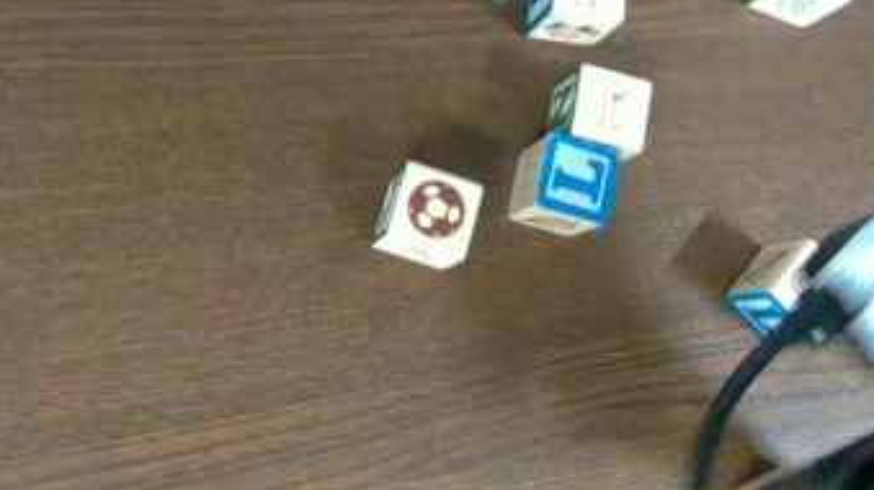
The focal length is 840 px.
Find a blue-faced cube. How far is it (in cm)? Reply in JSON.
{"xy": [565, 179], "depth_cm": 31.7}
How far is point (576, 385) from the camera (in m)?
0.340
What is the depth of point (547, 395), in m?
0.337
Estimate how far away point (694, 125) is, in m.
0.367
